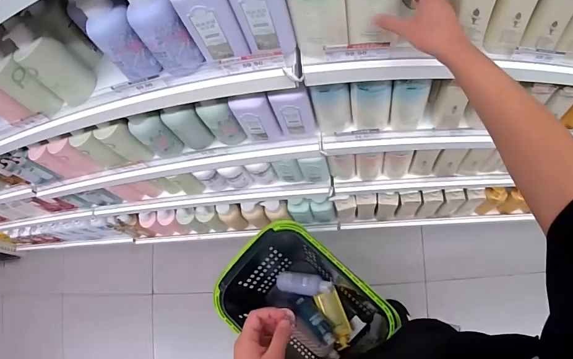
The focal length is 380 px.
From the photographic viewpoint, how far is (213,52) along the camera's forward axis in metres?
0.565

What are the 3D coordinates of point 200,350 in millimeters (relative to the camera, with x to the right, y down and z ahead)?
(-398, 757, 1563)

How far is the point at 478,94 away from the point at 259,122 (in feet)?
1.582

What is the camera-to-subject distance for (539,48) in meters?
0.491

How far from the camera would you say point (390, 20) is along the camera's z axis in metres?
0.462

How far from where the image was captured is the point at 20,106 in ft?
2.009

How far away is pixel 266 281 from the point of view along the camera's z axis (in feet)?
4.311

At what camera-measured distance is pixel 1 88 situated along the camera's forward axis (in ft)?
1.796

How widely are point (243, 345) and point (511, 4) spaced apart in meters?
0.610

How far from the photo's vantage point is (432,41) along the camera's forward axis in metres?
0.419

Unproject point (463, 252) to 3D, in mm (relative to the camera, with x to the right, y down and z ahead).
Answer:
(658, 255, 1286)

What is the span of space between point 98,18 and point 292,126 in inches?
17.98

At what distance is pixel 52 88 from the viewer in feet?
2.024

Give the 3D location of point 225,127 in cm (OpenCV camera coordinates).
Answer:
(-12.8, -11.1, 79.7)

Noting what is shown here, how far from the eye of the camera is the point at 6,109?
61.0 cm
